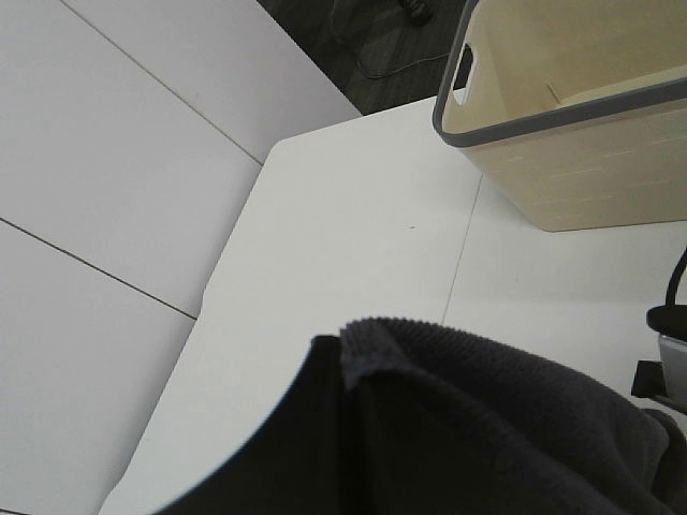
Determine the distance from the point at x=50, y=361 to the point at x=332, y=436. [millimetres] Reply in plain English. The Euclidean distance from the point at x=50, y=361 to the point at x=332, y=436 measures 945 mm.
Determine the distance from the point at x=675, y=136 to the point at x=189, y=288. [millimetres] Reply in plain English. The Euclidean distance from the point at x=675, y=136 to the point at x=189, y=288 measures 882 mm.
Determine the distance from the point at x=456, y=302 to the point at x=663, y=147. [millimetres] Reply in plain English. The Euclidean distance from the point at x=456, y=302 to the point at x=663, y=147 measures 293 mm.
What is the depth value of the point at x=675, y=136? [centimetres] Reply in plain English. The camera sees the point at x=675, y=136 at a depth of 43.6 cm.
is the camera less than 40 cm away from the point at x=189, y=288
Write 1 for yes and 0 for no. 0
